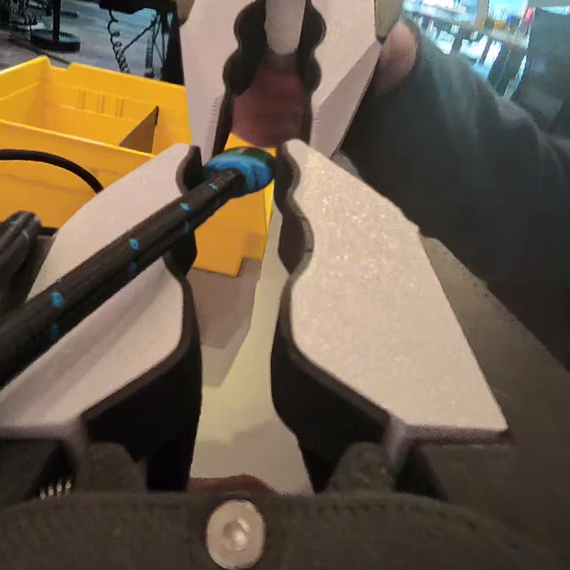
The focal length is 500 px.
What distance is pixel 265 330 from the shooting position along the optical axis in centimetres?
40.1

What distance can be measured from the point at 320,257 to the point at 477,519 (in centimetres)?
4.5

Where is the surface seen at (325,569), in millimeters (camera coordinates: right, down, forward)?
(3, 25, 53)

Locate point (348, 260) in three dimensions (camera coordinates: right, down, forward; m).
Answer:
(0.011, -0.006, 0.090)

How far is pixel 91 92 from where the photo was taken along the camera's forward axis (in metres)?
0.526

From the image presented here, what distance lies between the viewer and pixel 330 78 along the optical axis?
0.157m

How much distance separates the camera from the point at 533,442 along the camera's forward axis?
69mm

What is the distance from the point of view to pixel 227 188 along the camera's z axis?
0.108m

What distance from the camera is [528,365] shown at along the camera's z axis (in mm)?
77

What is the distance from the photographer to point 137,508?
5.5cm

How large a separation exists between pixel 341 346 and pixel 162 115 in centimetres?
53.7

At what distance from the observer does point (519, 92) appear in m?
2.654

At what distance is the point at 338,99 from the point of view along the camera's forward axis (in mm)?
157

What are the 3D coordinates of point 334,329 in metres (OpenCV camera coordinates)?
(0.007, 0.006, 0.079)
